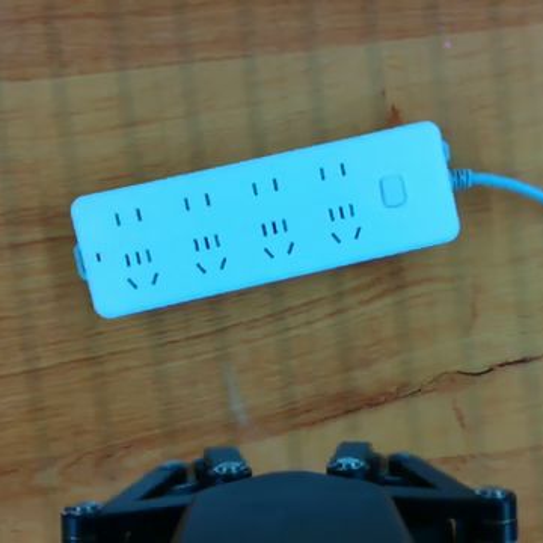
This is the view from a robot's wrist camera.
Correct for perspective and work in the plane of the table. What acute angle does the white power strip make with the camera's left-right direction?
13°

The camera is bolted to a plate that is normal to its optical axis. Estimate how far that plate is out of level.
1°

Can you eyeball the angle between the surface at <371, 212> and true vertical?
89°

